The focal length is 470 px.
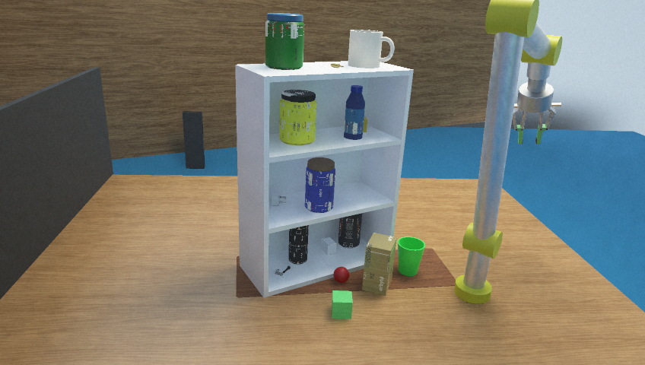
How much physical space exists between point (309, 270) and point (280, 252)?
0.125 m

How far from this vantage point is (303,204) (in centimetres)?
124.5

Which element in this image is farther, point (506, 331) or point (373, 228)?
point (373, 228)

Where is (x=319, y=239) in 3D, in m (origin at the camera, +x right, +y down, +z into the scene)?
(-0.008, 0.173, 1.424)

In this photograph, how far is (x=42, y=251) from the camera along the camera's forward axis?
4.333 ft

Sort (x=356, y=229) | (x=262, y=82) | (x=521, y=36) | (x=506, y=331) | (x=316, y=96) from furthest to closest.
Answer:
(x=356, y=229), (x=316, y=96), (x=506, y=331), (x=262, y=82), (x=521, y=36)

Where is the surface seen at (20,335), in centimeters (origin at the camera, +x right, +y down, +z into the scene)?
(-65.3, 33.2, 101.0)

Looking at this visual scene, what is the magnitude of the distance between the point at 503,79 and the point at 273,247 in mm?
763

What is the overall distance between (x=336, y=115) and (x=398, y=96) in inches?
7.23

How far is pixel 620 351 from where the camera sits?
105.6cm

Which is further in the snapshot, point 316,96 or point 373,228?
point 373,228

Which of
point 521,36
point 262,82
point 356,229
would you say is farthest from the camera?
point 356,229

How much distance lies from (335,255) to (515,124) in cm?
62.4

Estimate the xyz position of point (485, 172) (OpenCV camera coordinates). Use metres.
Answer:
(0.366, -0.021, 1.047)

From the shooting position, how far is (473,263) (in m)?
1.177

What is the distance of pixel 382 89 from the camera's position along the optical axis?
126.0 cm

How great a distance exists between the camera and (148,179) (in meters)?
1.860

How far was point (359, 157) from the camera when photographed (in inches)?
54.73

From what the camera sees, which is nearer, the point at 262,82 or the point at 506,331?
the point at 262,82

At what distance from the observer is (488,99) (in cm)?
97.2

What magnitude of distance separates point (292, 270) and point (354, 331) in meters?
0.274

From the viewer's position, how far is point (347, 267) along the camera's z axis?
1.303 metres

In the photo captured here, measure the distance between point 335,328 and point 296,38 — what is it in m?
0.668
